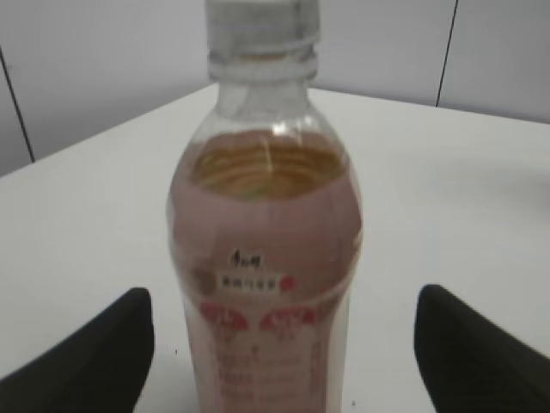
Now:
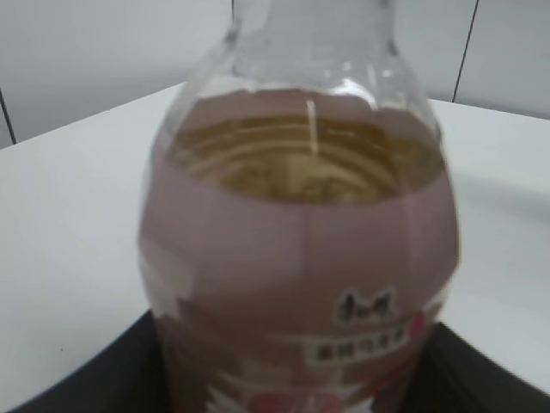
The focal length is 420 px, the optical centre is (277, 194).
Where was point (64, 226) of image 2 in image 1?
[79, 224]
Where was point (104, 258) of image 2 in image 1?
[114, 249]
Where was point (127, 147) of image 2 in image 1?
[131, 156]
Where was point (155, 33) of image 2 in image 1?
[153, 50]
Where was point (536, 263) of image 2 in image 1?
[483, 244]
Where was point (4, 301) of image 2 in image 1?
[36, 284]
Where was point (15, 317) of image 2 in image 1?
[45, 296]
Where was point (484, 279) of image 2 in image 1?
[434, 258]
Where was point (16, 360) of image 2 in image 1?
[48, 326]
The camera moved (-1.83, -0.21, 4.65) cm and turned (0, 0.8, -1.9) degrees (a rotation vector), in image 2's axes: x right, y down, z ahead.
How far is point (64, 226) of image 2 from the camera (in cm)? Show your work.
In image 1: (79, 224)
Lens distortion: small
Without the rotation = (79, 224) rotated by (0, -0.8, 1.9) degrees = (71, 217)
Shift in y = 217 - 226 = -9 px, too small to triangulate
Depth by eye ~ 24.2 cm
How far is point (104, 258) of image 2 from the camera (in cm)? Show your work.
In image 1: (114, 249)
Lens distortion: small
Without the rotation = (114, 249) rotated by (0, -0.8, 1.9) degrees = (105, 244)
Shift in y = 244 - 258 = -14 px
Pixels from centre = 244 - 194 = 50 px
Depth = (focal length * move down - pixels from centre * move ahead) / shift = (420 * (-0.21) - 50 * 4.65) / (-14) = (-88.2 - 232.5) / (-14) = -320.7 / (-14) = 22.9 cm
